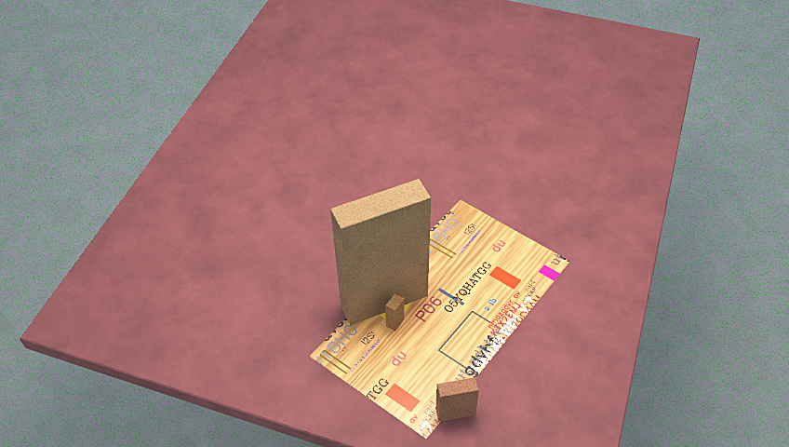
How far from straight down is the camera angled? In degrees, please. 40°.
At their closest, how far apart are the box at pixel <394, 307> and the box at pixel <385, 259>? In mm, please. 9 millimetres.
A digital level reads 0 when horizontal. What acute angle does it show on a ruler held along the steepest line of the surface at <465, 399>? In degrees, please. 90°.
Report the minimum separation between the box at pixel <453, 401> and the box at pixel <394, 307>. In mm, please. 136 millimetres.
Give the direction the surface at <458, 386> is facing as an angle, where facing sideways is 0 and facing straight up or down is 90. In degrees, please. 90°.
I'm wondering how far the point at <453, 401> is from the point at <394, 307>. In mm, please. 164 millimetres.
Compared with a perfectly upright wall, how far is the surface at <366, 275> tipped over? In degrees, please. 0°.
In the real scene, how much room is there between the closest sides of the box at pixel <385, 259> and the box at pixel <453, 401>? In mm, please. 172 millimetres.
